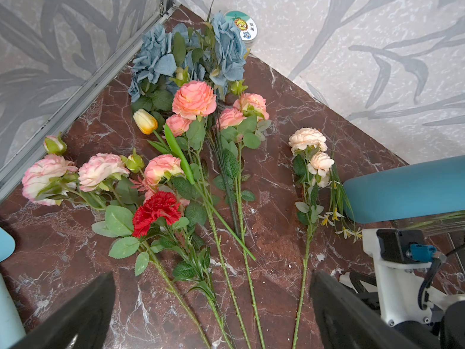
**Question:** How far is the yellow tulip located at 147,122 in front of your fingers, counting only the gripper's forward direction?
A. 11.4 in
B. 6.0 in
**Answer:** A. 11.4 in

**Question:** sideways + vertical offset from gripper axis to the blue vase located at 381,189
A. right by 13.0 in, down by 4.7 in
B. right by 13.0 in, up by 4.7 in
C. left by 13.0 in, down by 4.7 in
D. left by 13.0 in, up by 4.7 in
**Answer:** A. right by 13.0 in, down by 4.7 in

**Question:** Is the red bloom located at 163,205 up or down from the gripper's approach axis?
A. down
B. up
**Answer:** A. down

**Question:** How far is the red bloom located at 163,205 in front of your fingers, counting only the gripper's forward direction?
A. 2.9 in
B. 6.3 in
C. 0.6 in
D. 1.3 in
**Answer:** B. 6.3 in

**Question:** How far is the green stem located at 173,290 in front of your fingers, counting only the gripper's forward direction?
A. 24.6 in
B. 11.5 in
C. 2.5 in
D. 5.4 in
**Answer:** D. 5.4 in

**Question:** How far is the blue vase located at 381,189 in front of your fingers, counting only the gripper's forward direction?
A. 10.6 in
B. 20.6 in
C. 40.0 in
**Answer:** A. 10.6 in

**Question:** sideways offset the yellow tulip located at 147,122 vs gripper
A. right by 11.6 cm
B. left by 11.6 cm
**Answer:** B. left by 11.6 cm

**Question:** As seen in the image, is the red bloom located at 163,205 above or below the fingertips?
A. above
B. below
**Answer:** A. above

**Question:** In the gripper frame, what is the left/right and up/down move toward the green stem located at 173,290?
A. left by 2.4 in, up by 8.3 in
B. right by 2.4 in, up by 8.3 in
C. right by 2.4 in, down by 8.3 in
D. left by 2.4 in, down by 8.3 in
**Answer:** D. left by 2.4 in, down by 8.3 in

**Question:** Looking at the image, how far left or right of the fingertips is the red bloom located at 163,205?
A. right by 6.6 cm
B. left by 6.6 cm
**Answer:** B. left by 6.6 cm

